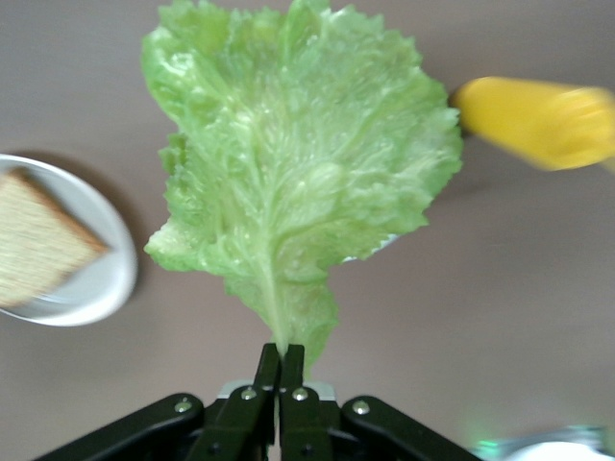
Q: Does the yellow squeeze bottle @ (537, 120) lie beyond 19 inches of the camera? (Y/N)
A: N
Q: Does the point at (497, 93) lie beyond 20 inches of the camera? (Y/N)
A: N
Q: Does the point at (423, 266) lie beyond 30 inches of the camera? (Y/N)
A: N
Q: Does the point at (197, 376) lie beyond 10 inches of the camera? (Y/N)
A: Y
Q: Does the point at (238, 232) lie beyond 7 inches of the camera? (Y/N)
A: N
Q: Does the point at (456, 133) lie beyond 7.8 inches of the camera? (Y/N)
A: N
